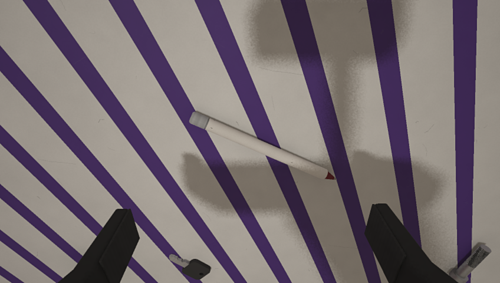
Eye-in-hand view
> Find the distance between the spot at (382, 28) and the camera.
13.7 centimeters
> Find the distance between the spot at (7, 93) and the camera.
15.4 centimeters
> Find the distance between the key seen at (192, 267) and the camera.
23.3 centimeters
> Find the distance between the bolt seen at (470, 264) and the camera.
22.3 centimeters
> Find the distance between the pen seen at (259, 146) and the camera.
16.5 centimeters
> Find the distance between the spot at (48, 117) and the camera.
16.3 centimeters
